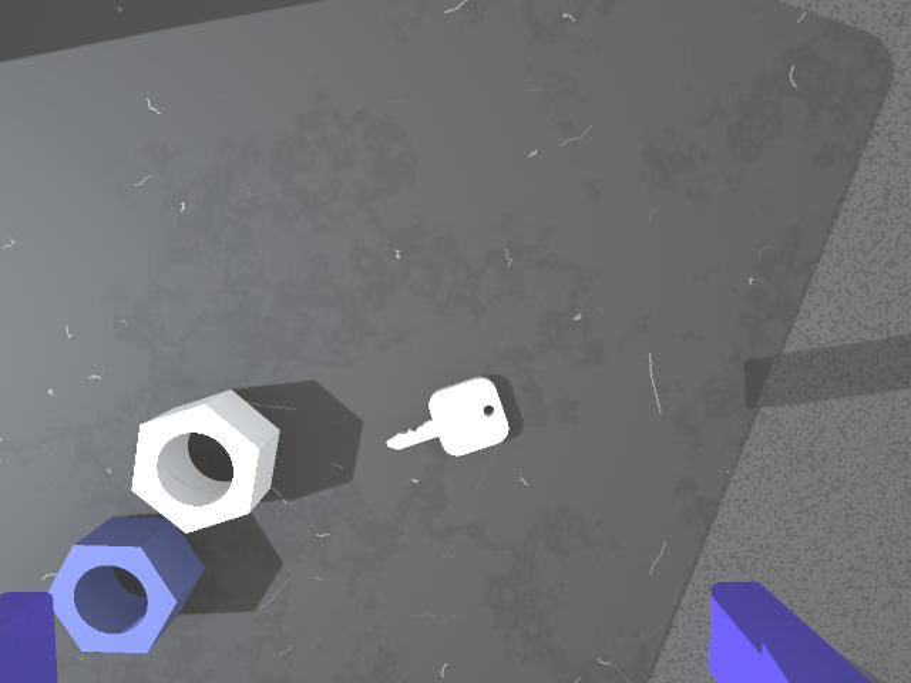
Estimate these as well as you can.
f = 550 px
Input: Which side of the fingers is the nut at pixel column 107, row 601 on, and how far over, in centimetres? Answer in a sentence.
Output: For the fingers to line up with the nut at pixel column 107, row 601, the hand should shift 11.1 centimetres to the left.
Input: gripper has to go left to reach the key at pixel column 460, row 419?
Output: nope
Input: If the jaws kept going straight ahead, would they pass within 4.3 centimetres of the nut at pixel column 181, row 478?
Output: nope
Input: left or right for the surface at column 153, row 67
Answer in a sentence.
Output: The surface at column 153, row 67 lies to the gripper's left.
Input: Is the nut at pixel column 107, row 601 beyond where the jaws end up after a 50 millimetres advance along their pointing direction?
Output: yep
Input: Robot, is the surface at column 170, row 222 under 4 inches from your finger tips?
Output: nope
